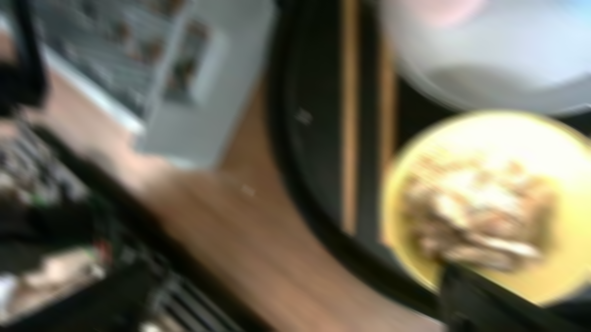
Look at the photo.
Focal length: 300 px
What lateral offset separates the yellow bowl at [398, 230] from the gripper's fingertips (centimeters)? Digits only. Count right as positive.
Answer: 6.8
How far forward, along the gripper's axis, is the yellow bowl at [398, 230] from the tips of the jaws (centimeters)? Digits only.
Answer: 8.8
